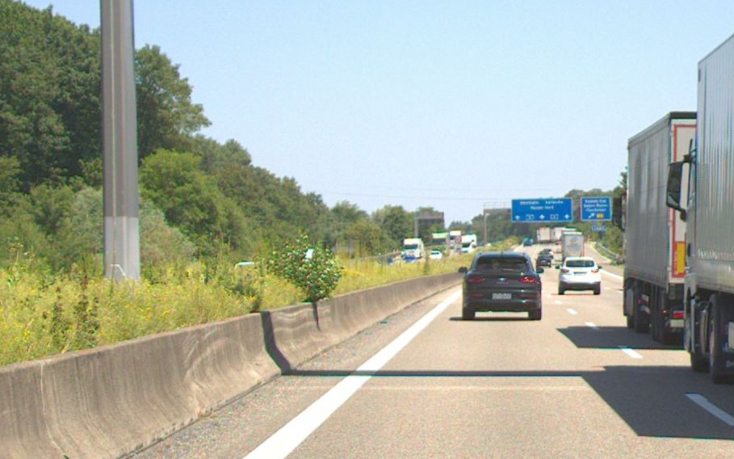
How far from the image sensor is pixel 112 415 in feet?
66.1

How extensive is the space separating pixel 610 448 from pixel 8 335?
6126 millimetres

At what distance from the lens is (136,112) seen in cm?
3523

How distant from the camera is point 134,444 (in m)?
20.2

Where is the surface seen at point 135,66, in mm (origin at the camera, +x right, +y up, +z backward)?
(-2920, 2047, -35245)

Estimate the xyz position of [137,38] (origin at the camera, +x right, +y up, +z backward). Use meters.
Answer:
(-2.90, 2.39, -35.23)

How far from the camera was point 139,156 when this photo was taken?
116ft

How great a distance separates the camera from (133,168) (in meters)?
35.2

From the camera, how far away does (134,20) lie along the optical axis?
116ft

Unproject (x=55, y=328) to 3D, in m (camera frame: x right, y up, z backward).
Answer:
(-2.32, -0.74, -20.80)

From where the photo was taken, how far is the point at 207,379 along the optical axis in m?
26.3

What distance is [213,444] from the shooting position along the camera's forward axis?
874 inches

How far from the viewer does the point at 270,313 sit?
3376cm
